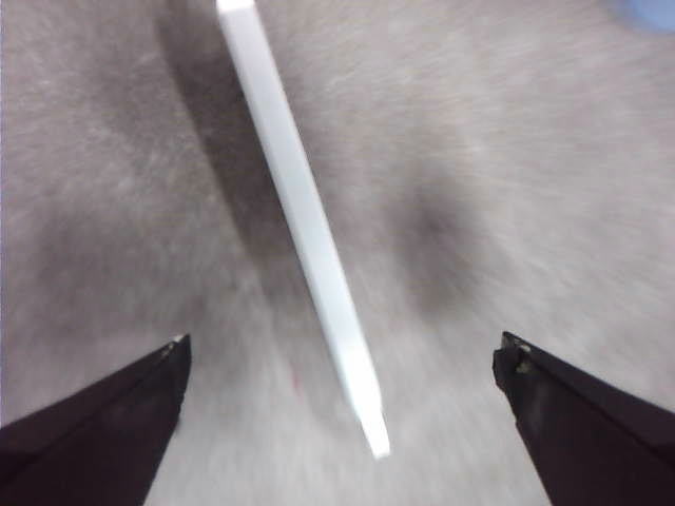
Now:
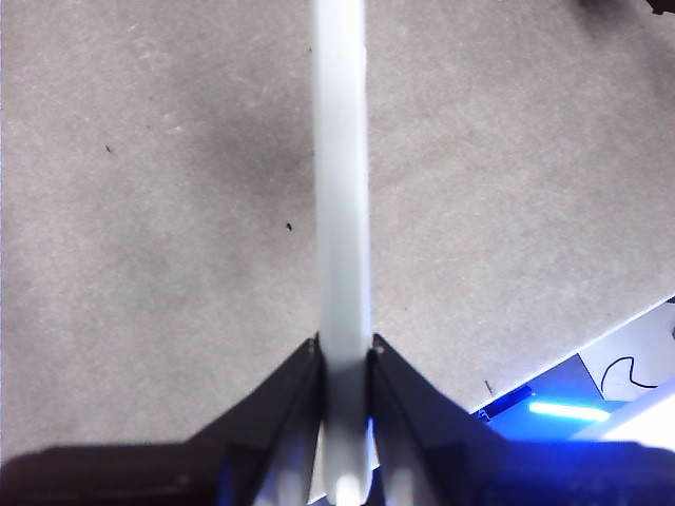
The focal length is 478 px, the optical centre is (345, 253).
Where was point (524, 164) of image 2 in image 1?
[580, 320]
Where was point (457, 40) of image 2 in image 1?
[492, 101]
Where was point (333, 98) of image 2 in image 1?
moved
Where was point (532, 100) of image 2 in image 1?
[597, 213]
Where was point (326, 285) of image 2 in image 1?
moved
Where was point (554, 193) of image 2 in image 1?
[619, 369]
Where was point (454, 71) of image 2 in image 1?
[483, 153]
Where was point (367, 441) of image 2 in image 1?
moved
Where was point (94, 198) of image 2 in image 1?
out of view
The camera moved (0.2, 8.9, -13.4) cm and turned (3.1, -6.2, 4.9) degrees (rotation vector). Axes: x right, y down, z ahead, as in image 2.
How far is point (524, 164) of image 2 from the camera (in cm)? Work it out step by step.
Match in image 1: (580, 320)
Lens distortion: small
Without the rotation = (580, 320) rotated by (-3.1, 6.2, -4.9) degrees = (657, 328)
Parallax in y = 328 - 164 = 164 px
Pixels from centre = 328 - 253 = 75 px
Depth = (focal length * move down - pixels from centre * move ahead) / parallax = (478 * 8.9 - 75 * (-13.4)) / 164 = (4254.2 - (-1005)) / 164 = 5259.2 / 164 = 32.1 cm
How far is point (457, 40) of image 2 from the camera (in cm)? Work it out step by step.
Match in image 1: (492, 101)
Lens distortion: small
Without the rotation = (492, 101) rotated by (-3.1, 6.2, -4.9) degrees = (535, 109)
Parallax in x = 535 - 457 = 78 px
Pixels from centre = 535 - 345 = 190 px
Depth = (focal length * move right - pixels from centre * move ahead) / parallax = (478 * 0.2 - 190 * (-13.4)) / 78 = (95.6 - (-2546)) / 78 = 2641.6 / 78 = 33.9 cm
